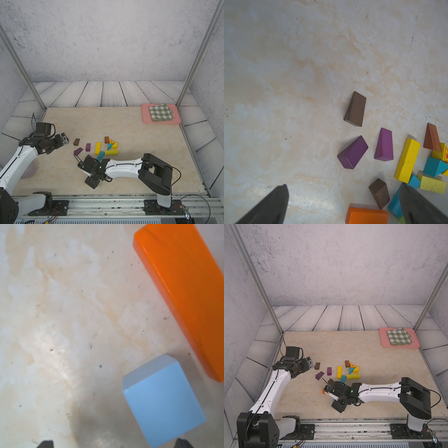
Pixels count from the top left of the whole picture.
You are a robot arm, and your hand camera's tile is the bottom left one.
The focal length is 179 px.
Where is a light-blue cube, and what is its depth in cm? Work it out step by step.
Location: (164, 402)
Edges: (133, 414), (190, 385)
Apparent size = sqrt((190 - 133)^2 + (414 - 385)^2) = 64 px
Real size: about 3.0 cm
Depth = focal length * real size / apparent size = 179 * 3.0 / 64 = 8.4 cm
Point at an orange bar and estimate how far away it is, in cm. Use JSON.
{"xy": [198, 291], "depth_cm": 9.2}
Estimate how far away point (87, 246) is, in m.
0.109
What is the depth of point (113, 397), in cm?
11.3
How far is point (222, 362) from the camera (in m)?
0.094
